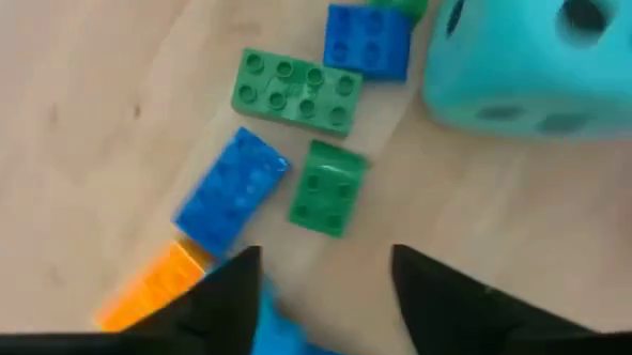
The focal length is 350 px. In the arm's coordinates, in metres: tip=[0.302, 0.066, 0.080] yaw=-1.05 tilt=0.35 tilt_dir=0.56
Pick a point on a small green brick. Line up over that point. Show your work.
Small green brick: at (324, 186)
Going straight down, the gripper lands at: (314, 231)
Offset right in the image ≈ 0.005 m
Offset up in the image ≈ 0.025 m
Image right, in the arm's axes = (cos(yaw), sin(yaw)) = (cos(-1.05), sin(-1.05)) = (0.498, -0.867)
Image up, in the arm's axes = (-sin(yaw), cos(yaw)) = (0.867, 0.498)
Move = offset right × image right + offset up × image up = 0.005 × (0.498, -0.867) + 0.025 × (0.867, 0.498) = (0.024, 0.008) m
Goal = tip + move = (0.302, 0.066) + (0.024, 0.008) = (0.326, 0.074) m
Length of the move = √(0.024² + 0.008²) = 0.025 m
Lined up to begin with (within 0.02 m)? 0.025 ≥ 0.02, so no
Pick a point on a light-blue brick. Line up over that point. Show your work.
Light-blue brick: at (284, 348)
Going straight down, the gripper lands at: (314, 231)
Offset right in the image ≈ -0.016 m
Offset up in the image ≈ -0.062 m
Image right, in the arm's axes = (cos(yaw), sin(yaw)) = (cos(-1.05), sin(-1.05)) = (0.498, -0.867)
Image up, in the arm's axes = (-sin(yaw), cos(yaw)) = (0.867, 0.498)
Move = offset right × image right + offset up × image up = -0.016 × (0.498, -0.867) + (-0.062) × (0.867, 0.498) = (-0.062, -0.017) m
Goal = tip + move = (0.302, 0.066) + (-0.062, -0.017) = (0.240, 0.049) m
Length of the move = √((-0.062)² + (-0.017)²) = 0.064 m
Lined up to begin with (within 0.02 m)? 0.064 ≥ 0.02, so no
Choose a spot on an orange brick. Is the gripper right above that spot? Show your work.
Orange brick: at (152, 288)
Going straight down, the gripper lands at: (314, 231)
Offset right in the image ≈ -0.088 m
Offset up in the image ≈ -0.030 m
Image right, in the arm's axes = (cos(yaw), sin(yaw)) = (cos(-1.05), sin(-1.05)) = (0.498, -0.867)
Image up, in the arm's axes = (-sin(yaw), cos(yaw)) = (0.867, 0.498)
Move = offset right × image right + offset up × image up = -0.088 × (0.498, -0.867) + (-0.030) × (0.867, 0.498) = (-0.070, 0.061) m
Goal = tip + move = (0.302, 0.066) + (-0.070, 0.061) = (0.232, 0.127) m
Length of the move = √((-0.070)² + 0.061²) = 0.093 m
Lined up (within 0.02 m)? 0.093 ≥ 0.02, so no
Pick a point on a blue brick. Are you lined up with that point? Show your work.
Blue brick: at (231, 193)
Going straight down, the gripper lands at: (314, 231)
Offset right in the image ≈ -0.043 m
Offset up in the image ≈ 0.021 m
Image right, in the arm's axes = (cos(yaw), sin(yaw)) = (cos(-1.05), sin(-1.05)) = (0.498, -0.867)
Image up, in the arm's axes = (-sin(yaw), cos(yaw)) = (0.867, 0.498)
Move = offset right × image right + offset up × image up = -0.043 × (0.498, -0.867) + 0.021 × (0.867, 0.498) = (-0.003, 0.048) m
Goal = tip + move = (0.302, 0.066) + (-0.003, 0.048) = (0.299, 0.114) m
Length of the move = √((-0.003)² + 0.048²) = 0.048 m
Lined up (within 0.02 m)? 0.048 ≥ 0.02, so no
